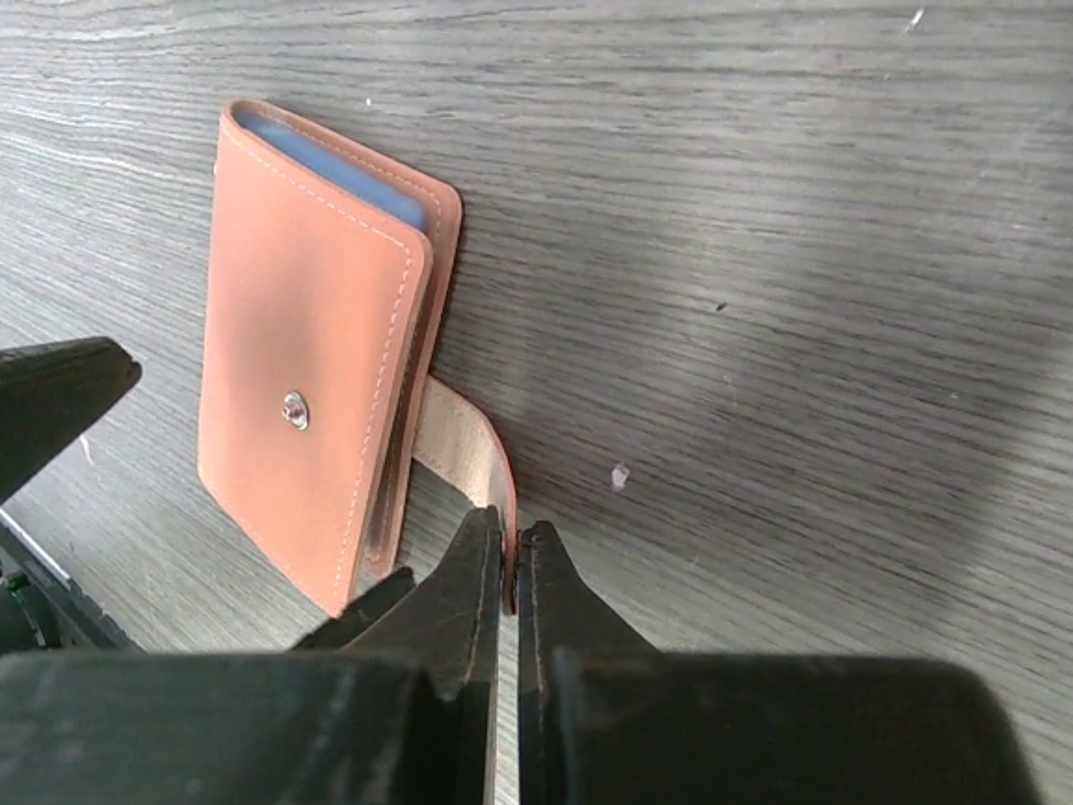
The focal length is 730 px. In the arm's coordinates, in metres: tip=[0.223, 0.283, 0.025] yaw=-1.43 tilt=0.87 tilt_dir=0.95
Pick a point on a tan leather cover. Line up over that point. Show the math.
Tan leather cover: at (326, 289)
Going straight down, the gripper lands at: (541, 518)
Gap right in the picture ≈ -0.041 m
Gap up in the picture ≈ 0.047 m
Picture right, in the arm's axes = (cos(yaw), sin(yaw)) = (cos(-1.43), sin(-1.43)) = (0.140, -0.990)
Picture up, in the arm's axes = (-sin(yaw), cos(yaw)) = (0.990, 0.140)
Move = gap right × picture right + gap up × picture up = -0.041 × (0.140, -0.990) + 0.047 × (0.990, 0.140) = (0.041, 0.047) m
Target = tip + move = (0.223, 0.283) + (0.041, 0.047) = (0.264, 0.330) m
Length of the move = √(0.041² + 0.047²) = 0.062 m
Lined up before moving (within 0.02 m)? 0.062 ≥ 0.02, so no
